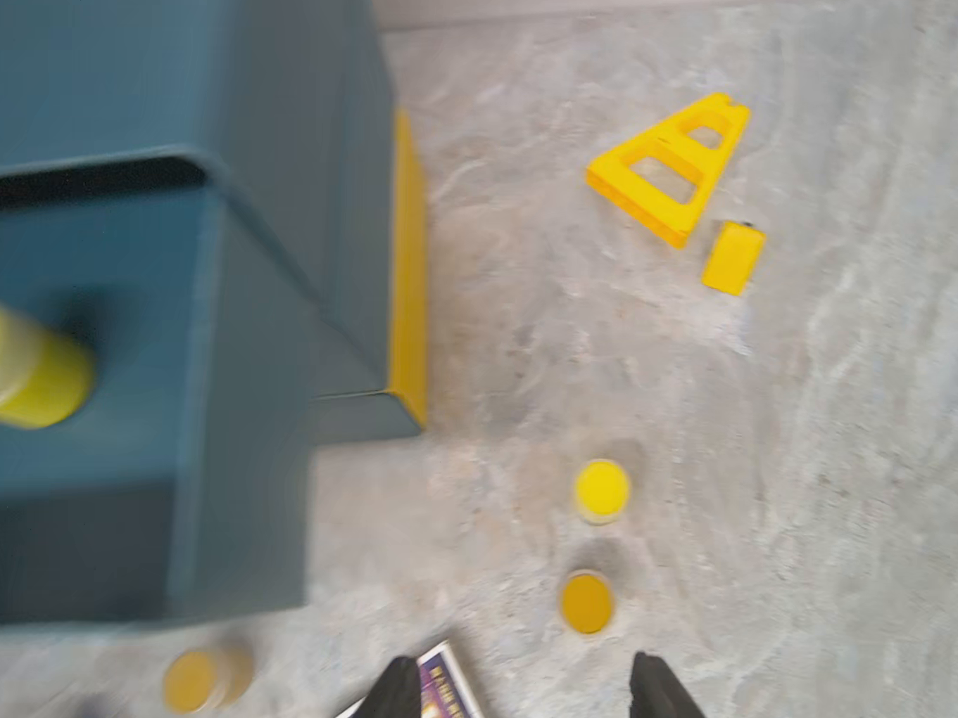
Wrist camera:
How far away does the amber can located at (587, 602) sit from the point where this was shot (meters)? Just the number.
0.27
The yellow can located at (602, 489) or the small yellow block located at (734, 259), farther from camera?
small yellow block
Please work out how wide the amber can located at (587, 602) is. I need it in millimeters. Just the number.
32
